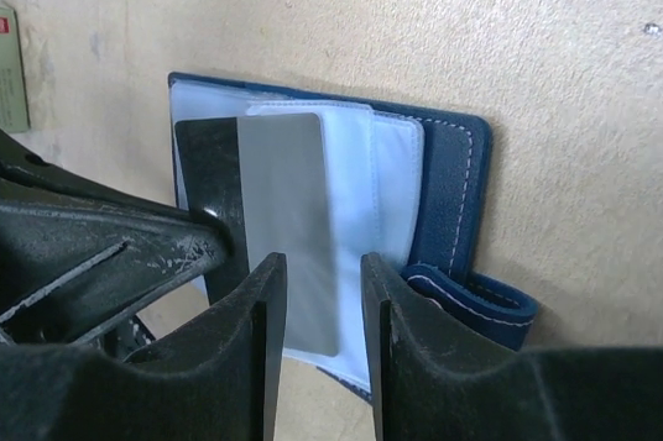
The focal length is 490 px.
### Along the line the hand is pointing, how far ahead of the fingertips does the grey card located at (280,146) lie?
0.033 m from the fingertips.

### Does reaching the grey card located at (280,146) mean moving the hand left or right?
Left!

